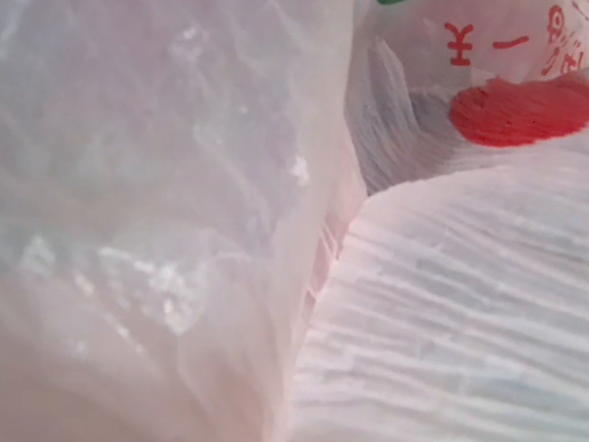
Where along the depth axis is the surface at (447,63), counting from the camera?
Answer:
7.5 inches.
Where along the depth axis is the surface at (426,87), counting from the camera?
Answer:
7.4 inches.
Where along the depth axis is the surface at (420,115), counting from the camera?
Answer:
7.2 inches.
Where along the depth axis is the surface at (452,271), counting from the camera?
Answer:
4.7 inches.
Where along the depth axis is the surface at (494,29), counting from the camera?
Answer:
7.6 inches.
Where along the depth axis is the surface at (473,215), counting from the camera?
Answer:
4.9 inches.
